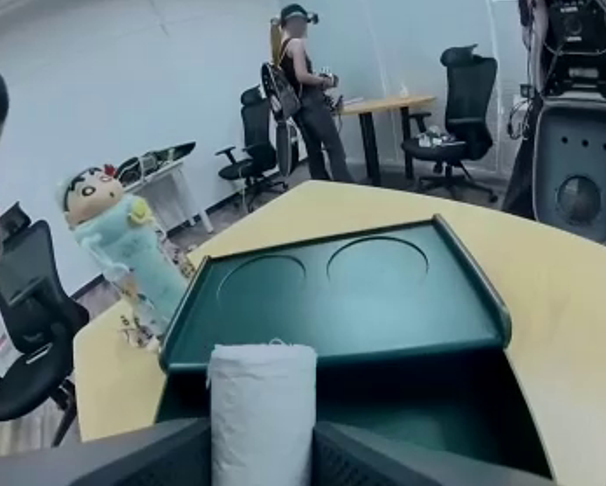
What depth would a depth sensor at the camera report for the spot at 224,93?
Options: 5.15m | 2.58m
2.58m
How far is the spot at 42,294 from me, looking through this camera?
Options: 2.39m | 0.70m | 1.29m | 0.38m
0.70m
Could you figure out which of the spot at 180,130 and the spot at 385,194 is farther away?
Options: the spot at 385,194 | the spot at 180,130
the spot at 180,130
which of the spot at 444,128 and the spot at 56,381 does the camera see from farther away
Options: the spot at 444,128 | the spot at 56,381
the spot at 444,128
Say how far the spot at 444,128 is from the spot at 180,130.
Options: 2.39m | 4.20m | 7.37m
2.39m
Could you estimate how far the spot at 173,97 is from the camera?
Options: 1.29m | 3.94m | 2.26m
2.26m
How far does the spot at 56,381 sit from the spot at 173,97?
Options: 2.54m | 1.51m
2.54m
